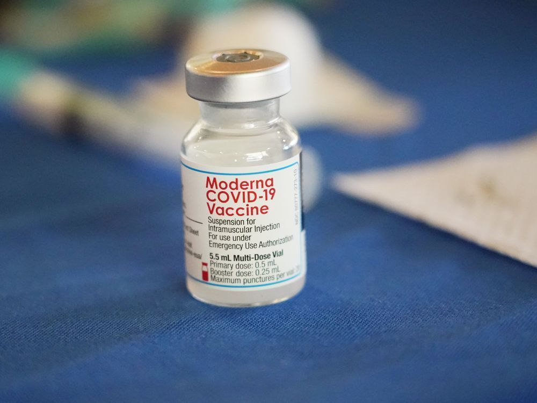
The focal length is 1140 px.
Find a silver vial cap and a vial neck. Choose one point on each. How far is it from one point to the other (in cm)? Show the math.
Silver vial cap: pixel (237, 76), depth ≈ 22.0 cm
Vial neck: pixel (240, 114), depth ≈ 23.0 cm
Difference in the image plane ≈ 0.7 cm
Depth difference = 23.0 - 22.0 = 1.0 cm
Distance = √(difference in the image plane² + depth difference²) = √(0.7² + 1.0²) = 1.2 cm
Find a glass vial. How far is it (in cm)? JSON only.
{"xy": [241, 182], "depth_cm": 22.7}
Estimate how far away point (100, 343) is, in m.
0.225
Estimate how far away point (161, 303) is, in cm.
24.1
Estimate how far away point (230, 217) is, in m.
0.230
